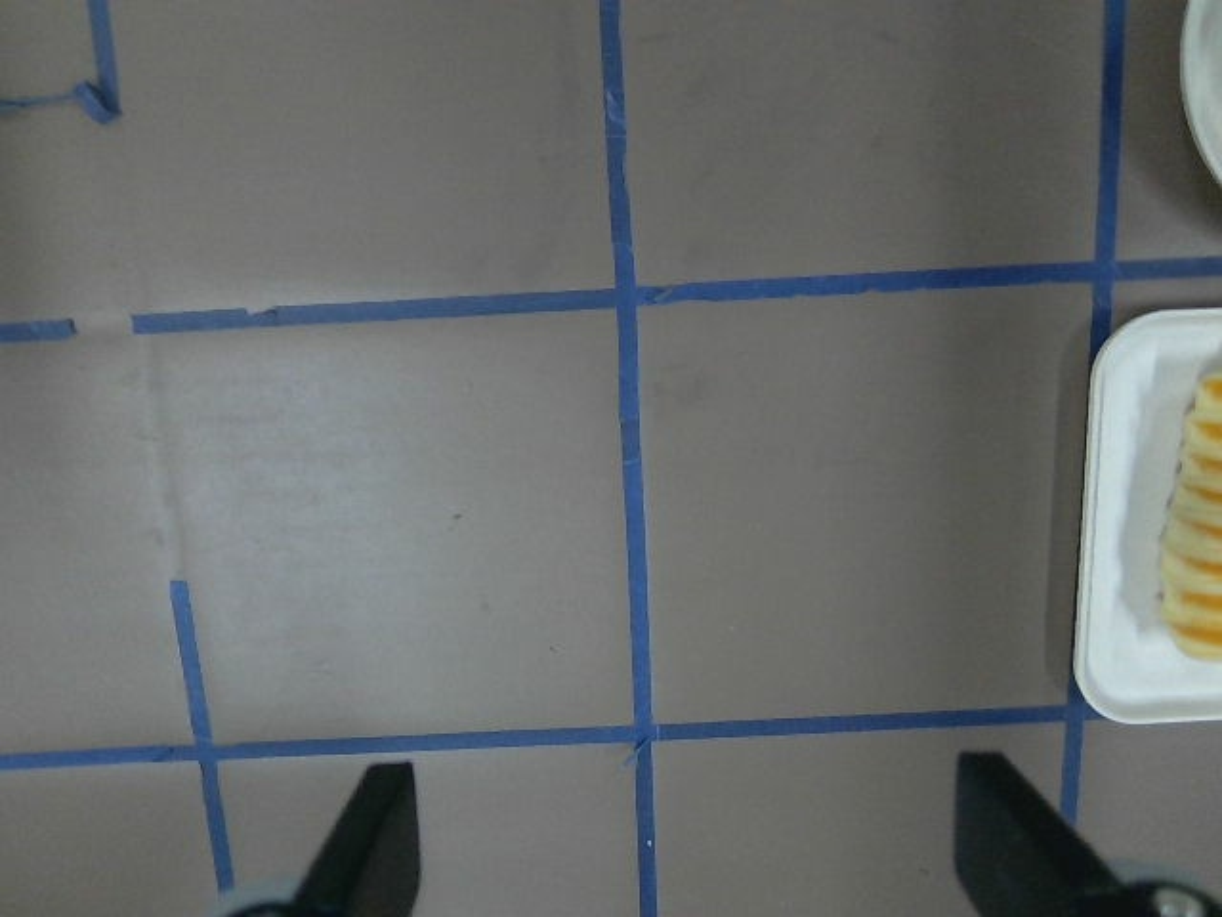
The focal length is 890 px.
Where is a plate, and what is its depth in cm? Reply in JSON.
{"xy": [1135, 677], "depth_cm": 48.0}
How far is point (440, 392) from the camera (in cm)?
45.5
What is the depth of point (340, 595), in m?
0.477
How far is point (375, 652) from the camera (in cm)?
48.3
